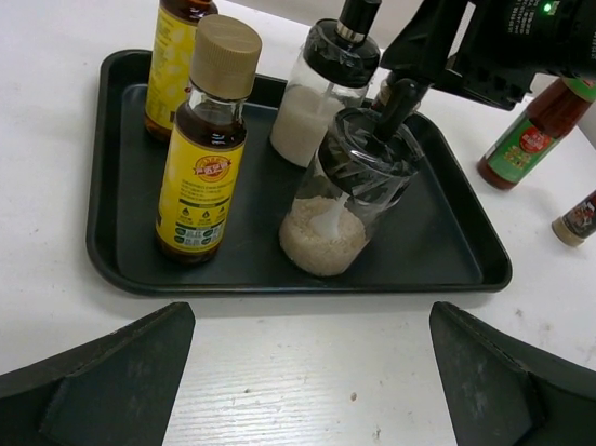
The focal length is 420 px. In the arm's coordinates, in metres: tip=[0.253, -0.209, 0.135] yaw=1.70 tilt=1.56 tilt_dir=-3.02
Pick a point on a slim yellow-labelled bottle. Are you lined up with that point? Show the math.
Slim yellow-labelled bottle: at (209, 134)
Spot straight below the gripper: (227, 421)
Error right in the image ≈ -0.049 m
Error up in the image ≈ 0.101 m
Image right, in the arm's axes = (cos(yaw), sin(yaw)) = (cos(1.70), sin(1.70)) = (-0.129, 0.992)
Image up, in the arm's axes = (-sin(yaw), cos(yaw)) = (-0.992, -0.129)
Move = error right * image right + error up * image up = -0.049 * (-0.129, 0.992) + 0.101 * (-0.992, -0.129) = (-0.094, -0.062) m
Goal = tip + move = (0.253, -0.209) + (-0.094, -0.062) = (0.159, -0.271) m
Distance to move = sqrt((-0.094)^2 + (-0.062)^2) = 0.113 m
Lined up (within 0.02 m)? 0.113 >= 0.02, so no
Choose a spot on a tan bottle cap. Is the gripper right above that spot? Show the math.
Tan bottle cap: at (228, 45)
Spot straight below the gripper: (227, 421)
Error right in the image ≈ -0.051 m
Error up in the image ≈ 0.101 m
Image right, in the arm's axes = (cos(yaw), sin(yaw)) = (cos(1.70), sin(1.70)) = (-0.129, 0.992)
Image up, in the arm's axes = (-sin(yaw), cos(yaw)) = (-0.992, -0.129)
Move = error right * image right + error up * image up = -0.051 * (-0.129, 0.992) + 0.101 * (-0.992, -0.129) = (-0.094, -0.064) m
Goal = tip + move = (0.253, -0.209) + (-0.094, -0.064) = (0.159, -0.273) m
Distance to move = sqrt((-0.094)^2 + (-0.064)^2) = 0.114 m
Lined up (within 0.02 m)? 0.114 >= 0.02, so no
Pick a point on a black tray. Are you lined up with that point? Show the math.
Black tray: at (437, 243)
Spot straight below the gripper: (227, 421)
Error right in the image ≈ 0.170 m
Error up in the image ≈ 0.186 m
Image right, in the arm's axes = (cos(yaw), sin(yaw)) = (cos(1.70), sin(1.70)) = (-0.129, 0.992)
Image up, in the arm's axes = (-sin(yaw), cos(yaw)) = (-0.992, -0.129)
Move = error right * image right + error up * image up = 0.170 * (-0.129, 0.992) + 0.186 * (-0.992, -0.129) = (-0.206, 0.145) m
Goal = tip + move = (0.253, -0.209) + (-0.206, 0.145) = (0.047, -0.064) m
Distance to move = sqrt((-0.206)^2 + 0.145^2) = 0.252 m
Lined up (within 0.02 m)? 0.252 >= 0.02, so no
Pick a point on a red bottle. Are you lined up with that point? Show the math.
Red bottle: at (553, 113)
Spot straight below the gripper: (227, 421)
Error right in the image ≈ 0.262 m
Error up in the image ≈ 0.308 m
Image right, in the arm's axes = (cos(yaw), sin(yaw)) = (cos(1.70), sin(1.70)) = (-0.129, 0.992)
Image up, in the arm's axes = (-sin(yaw), cos(yaw)) = (-0.992, -0.129)
Move = error right * image right + error up * image up = 0.262 * (-0.129, 0.992) + 0.308 * (-0.992, -0.129) = (-0.339, 0.220) m
Goal = tip + move = (0.253, -0.209) + (-0.339, 0.220) = (-0.086, 0.011) m
Distance to move = sqrt((-0.339)^2 + 0.220^2) = 0.404 m
Lined up (within 0.02 m)? 0.404 >= 0.02, so no
